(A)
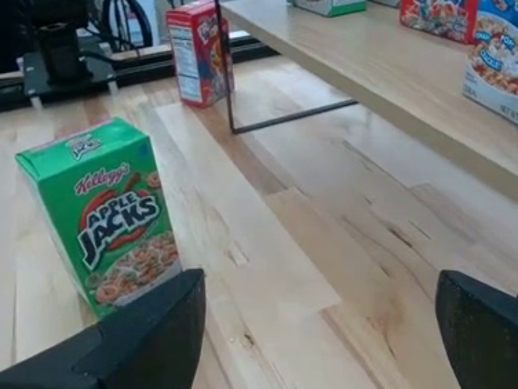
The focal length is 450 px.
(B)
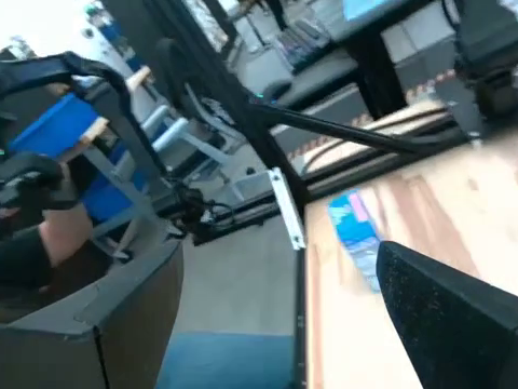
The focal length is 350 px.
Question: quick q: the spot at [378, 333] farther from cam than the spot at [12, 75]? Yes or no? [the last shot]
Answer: no

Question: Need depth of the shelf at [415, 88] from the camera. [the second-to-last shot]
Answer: It's roughly 10.1 inches from the lens.

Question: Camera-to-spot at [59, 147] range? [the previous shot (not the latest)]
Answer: Close to 11.0 inches.

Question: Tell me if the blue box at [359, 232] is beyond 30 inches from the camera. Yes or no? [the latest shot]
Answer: no

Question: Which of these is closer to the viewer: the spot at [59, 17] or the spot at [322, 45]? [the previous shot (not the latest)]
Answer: The spot at [322, 45].

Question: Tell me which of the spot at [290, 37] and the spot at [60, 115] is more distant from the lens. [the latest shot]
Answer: The spot at [60, 115] is deeper.

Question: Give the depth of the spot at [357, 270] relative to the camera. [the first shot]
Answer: Estimated at 13.6 inches.

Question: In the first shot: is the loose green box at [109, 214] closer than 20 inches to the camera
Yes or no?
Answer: yes

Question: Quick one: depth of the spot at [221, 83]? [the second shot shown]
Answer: The spot at [221, 83] sits about 21.9 inches away.

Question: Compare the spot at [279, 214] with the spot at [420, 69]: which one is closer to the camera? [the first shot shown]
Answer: The spot at [420, 69] is nearer.

